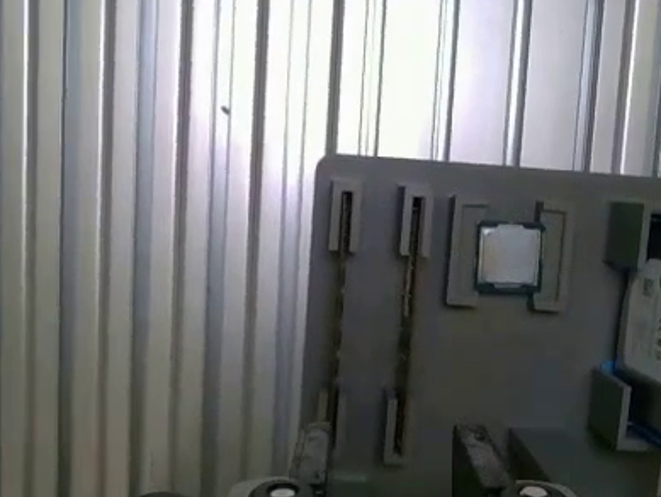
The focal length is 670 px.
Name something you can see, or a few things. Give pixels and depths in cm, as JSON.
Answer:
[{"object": "ram", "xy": [340, 329], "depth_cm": 35.9}, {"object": "grey holder", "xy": [480, 390], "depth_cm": 36.7}]

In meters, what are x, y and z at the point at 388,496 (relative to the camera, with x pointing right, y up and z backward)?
(0.032, -0.138, -0.371)

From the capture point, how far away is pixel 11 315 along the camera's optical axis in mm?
366

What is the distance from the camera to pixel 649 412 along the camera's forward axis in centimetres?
32.6

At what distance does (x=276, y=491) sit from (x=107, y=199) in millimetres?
282

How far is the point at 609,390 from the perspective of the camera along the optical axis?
347 millimetres

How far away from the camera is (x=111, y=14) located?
1.161 feet

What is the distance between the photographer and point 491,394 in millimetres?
367

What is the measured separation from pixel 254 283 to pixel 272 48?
0.411 ft

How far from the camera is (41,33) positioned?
353 millimetres

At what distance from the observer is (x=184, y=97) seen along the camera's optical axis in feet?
1.174

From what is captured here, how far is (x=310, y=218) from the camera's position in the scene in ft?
1.192

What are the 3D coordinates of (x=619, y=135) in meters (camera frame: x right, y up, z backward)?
(0.158, 0.062, -0.364)

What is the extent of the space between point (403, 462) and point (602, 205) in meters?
0.174

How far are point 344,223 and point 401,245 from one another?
0.103ft
